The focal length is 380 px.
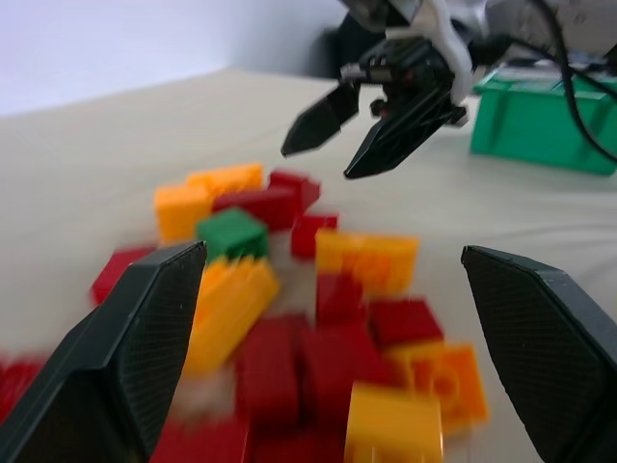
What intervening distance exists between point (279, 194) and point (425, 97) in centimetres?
11.7

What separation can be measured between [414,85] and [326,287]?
0.473 ft

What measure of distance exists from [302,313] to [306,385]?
0.04 meters

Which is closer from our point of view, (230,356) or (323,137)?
(230,356)

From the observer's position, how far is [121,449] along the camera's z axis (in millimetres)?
62

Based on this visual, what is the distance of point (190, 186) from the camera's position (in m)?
0.29

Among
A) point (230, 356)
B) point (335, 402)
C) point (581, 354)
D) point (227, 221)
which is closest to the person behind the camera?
point (581, 354)

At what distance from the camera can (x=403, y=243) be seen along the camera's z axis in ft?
0.71

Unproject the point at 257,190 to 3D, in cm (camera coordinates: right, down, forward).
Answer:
(-3.7, -3.1, 28.1)

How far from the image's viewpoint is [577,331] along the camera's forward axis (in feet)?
0.20

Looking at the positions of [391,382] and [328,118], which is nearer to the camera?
[391,382]

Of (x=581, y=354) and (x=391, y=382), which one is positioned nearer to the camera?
(x=581, y=354)

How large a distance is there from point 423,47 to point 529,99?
0.759 feet

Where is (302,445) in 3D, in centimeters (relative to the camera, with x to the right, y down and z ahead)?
(-0.2, 7.4, 13.1)

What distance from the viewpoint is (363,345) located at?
15.5cm

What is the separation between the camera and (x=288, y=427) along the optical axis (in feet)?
0.46

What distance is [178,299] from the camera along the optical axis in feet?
0.27

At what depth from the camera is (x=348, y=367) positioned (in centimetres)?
14.5

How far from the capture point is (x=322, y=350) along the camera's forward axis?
153 mm

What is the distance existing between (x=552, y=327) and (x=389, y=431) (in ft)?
0.24

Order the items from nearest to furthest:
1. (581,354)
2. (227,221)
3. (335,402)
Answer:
(581,354) → (335,402) → (227,221)

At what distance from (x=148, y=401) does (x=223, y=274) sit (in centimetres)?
12.8

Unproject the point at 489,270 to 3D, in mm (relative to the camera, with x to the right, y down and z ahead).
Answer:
(44, 9, 92)
